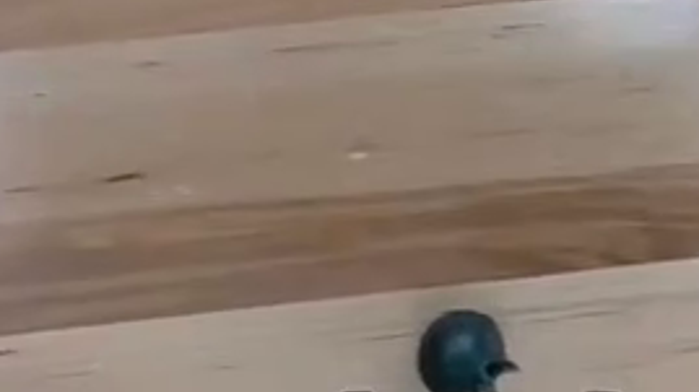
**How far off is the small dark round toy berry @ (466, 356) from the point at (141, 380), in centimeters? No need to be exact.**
5

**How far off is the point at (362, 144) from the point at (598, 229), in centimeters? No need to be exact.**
4

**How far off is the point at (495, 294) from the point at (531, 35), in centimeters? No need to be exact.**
4

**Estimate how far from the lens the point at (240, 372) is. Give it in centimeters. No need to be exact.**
14

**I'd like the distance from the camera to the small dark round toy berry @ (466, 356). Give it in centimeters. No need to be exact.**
13

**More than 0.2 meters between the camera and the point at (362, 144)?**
No

